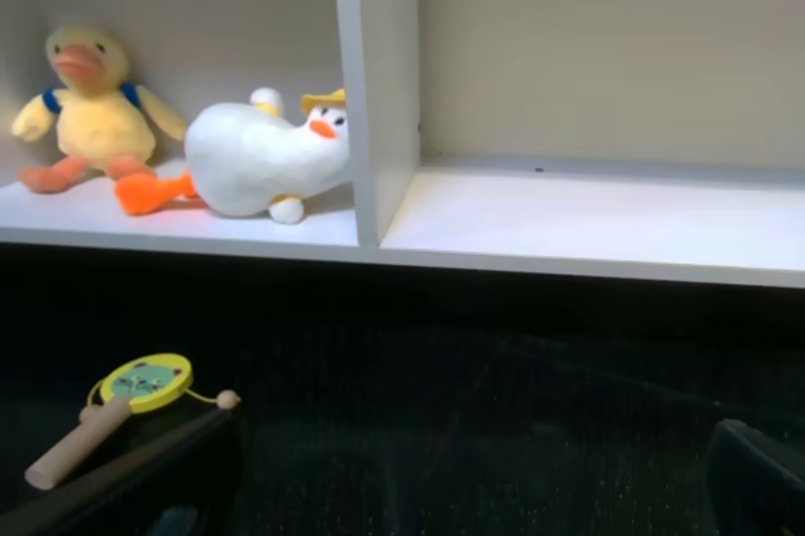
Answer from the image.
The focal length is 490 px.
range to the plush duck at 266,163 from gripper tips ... 271 millimetres
